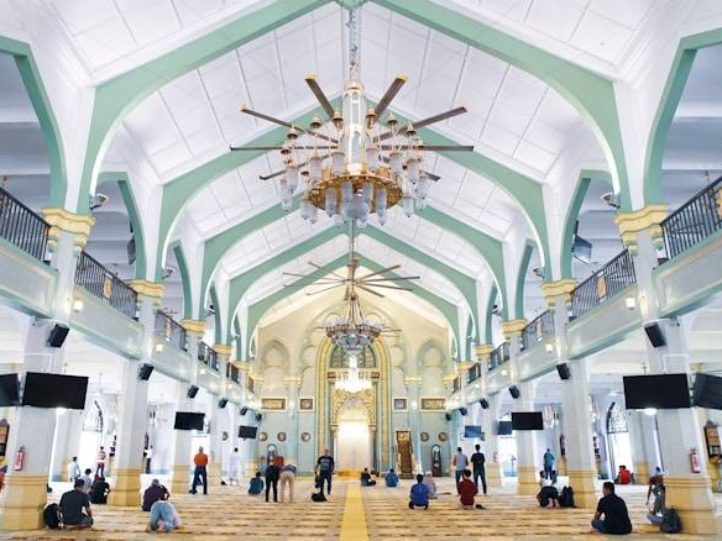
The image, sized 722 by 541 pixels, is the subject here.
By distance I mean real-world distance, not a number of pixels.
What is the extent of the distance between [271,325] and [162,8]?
17567 millimetres

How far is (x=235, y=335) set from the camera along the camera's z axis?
19510 millimetres

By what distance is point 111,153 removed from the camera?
9869 mm

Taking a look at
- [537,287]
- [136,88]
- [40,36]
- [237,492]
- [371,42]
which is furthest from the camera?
[537,287]

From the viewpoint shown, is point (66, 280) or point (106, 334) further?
point (106, 334)

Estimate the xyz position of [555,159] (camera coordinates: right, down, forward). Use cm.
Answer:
(360, -205, 1085)

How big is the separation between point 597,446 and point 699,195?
17.3m

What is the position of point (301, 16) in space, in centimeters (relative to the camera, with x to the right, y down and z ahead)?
(-93, -396, 907)

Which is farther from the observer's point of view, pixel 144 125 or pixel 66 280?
pixel 144 125

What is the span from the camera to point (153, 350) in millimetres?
11495

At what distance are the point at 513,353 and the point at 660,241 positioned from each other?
687 centimetres

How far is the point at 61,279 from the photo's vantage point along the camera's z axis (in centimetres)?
758

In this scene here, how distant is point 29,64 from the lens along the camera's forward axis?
268 inches

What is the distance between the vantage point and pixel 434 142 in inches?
463

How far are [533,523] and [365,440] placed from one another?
631 inches

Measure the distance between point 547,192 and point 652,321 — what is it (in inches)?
180

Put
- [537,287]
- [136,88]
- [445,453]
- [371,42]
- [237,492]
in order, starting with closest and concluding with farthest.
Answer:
[136,88] → [371,42] → [237,492] → [537,287] → [445,453]

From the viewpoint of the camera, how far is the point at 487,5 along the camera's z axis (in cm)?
839

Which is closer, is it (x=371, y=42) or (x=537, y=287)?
(x=371, y=42)

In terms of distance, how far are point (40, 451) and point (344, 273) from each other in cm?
1576

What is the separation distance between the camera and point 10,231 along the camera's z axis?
269 inches

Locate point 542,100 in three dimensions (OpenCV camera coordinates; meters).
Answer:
(2.98, -2.79, 9.63)

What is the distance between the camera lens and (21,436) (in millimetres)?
7096
